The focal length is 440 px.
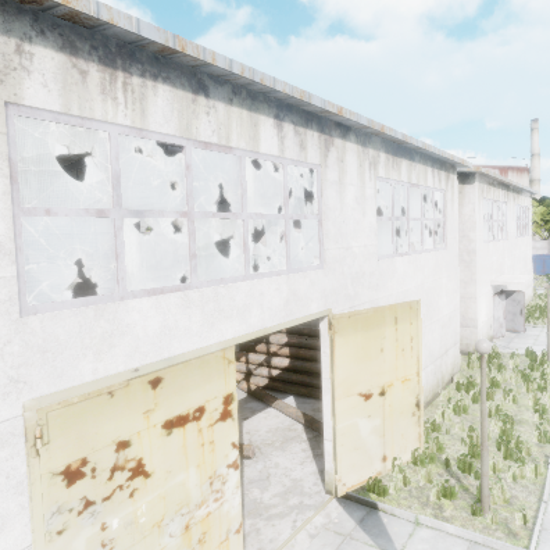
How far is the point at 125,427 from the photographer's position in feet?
18.4

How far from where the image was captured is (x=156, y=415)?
5.94 meters

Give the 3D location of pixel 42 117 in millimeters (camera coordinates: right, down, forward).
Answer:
(-2368, -1641, 4848)

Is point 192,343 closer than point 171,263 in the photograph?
Yes

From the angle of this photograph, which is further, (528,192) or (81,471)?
(528,192)

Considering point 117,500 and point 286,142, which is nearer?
point 117,500

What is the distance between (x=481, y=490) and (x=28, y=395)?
320 inches

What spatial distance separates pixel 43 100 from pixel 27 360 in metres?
2.63

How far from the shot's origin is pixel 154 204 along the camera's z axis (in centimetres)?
2523

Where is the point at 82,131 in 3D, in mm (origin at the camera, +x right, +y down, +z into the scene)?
(-5538, -4240, 13611)

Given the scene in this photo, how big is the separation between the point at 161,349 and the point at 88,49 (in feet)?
11.9

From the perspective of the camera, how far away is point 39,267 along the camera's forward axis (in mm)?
20868

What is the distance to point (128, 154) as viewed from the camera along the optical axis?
14.8 m

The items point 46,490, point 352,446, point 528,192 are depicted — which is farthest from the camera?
point 528,192

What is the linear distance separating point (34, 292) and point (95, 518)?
17600 mm

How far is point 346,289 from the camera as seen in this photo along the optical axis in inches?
381

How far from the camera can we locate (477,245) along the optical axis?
18351 millimetres

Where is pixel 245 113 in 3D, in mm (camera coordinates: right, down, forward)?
(-442, -2578, 7057)

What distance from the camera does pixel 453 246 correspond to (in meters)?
15.7

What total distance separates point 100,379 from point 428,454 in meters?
8.28

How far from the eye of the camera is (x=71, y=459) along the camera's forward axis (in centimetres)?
514

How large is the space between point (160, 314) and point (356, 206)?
5565 mm

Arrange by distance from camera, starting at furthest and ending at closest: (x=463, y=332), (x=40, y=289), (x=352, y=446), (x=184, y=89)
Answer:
(x=40, y=289), (x=463, y=332), (x=352, y=446), (x=184, y=89)
